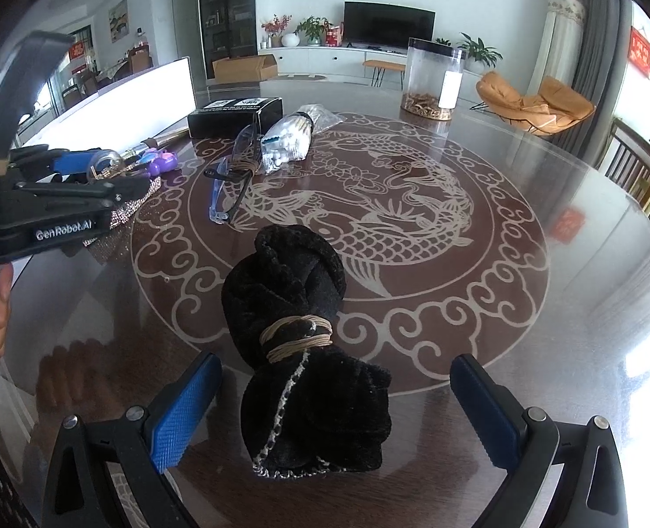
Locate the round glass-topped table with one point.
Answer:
(550, 327)

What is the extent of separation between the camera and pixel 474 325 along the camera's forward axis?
0.417 ft

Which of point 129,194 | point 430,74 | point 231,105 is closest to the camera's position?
point 129,194

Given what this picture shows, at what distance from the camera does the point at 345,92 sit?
39.6cm

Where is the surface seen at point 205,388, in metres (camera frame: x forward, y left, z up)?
(0.089, 0.047, -0.047)

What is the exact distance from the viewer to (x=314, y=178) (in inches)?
8.27

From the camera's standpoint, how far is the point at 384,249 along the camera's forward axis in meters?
0.161

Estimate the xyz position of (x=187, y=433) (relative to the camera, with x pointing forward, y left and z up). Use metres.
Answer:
(0.071, 0.048, -0.057)

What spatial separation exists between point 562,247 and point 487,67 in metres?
2.696

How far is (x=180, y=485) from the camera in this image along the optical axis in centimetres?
7.5

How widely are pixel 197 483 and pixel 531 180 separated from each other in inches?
15.31

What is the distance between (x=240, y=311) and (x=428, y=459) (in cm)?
10.0

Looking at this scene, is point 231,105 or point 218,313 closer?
point 218,313

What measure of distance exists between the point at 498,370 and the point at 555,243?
14.6cm

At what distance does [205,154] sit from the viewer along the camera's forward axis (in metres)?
0.247

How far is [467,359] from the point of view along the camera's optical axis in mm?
94

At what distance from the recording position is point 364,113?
321mm

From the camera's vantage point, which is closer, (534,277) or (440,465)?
(440,465)
